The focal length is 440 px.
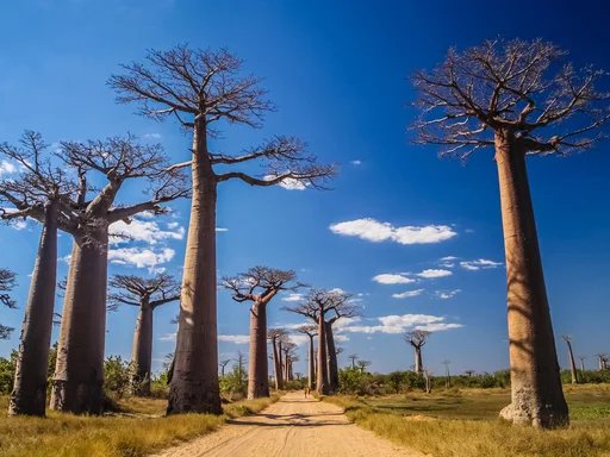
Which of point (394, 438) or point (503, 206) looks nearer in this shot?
point (394, 438)

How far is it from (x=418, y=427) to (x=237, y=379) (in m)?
35.1

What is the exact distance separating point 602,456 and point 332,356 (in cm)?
2992

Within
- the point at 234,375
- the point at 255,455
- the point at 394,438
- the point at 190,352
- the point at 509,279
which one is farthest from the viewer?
the point at 234,375

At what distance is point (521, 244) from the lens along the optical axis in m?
8.38

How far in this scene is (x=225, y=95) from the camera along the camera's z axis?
520 inches

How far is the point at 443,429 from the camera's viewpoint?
6.53m

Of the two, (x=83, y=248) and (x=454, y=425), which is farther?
(x=83, y=248)

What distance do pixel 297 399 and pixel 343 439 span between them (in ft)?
70.7

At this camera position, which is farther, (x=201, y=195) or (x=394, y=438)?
(x=201, y=195)

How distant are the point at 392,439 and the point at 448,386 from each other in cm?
4841

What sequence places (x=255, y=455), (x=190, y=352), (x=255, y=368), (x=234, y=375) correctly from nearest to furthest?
1. (x=255, y=455)
2. (x=190, y=352)
3. (x=255, y=368)
4. (x=234, y=375)

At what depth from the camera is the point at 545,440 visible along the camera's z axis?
198 inches

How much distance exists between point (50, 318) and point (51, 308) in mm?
215

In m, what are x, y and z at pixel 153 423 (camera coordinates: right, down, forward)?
(-2.64, 3.38, 7.47)

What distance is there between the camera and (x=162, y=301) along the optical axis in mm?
25063

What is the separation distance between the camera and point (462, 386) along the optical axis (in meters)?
52.7

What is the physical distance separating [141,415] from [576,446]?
1121 centimetres

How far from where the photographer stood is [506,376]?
167 feet

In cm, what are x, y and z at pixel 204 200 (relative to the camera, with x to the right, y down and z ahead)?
(-285, -79, 1219)

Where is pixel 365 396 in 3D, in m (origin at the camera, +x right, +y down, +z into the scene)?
(4.74, 13.37, 34.74)

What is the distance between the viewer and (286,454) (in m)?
5.53

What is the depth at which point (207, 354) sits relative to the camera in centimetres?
1094
